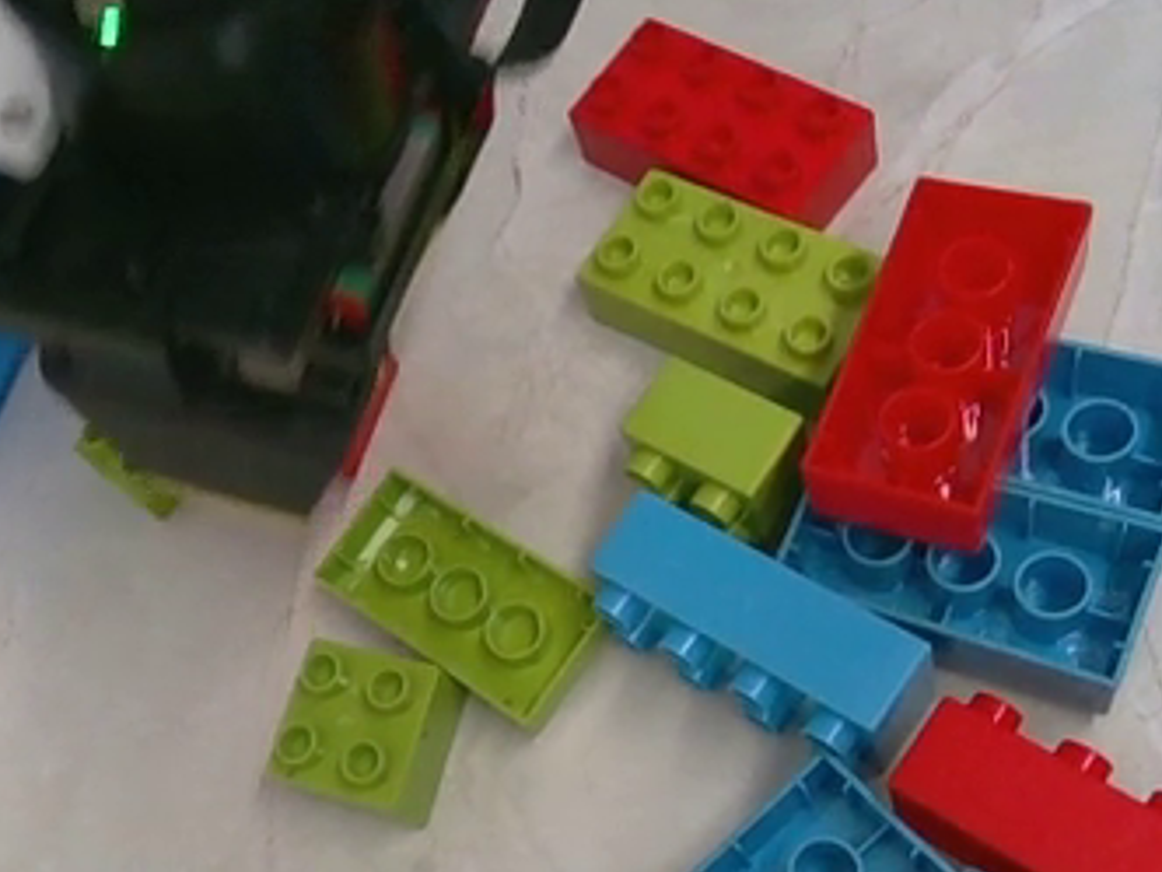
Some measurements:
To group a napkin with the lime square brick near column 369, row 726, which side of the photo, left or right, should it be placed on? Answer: Left.
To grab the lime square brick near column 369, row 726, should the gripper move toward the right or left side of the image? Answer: Left.
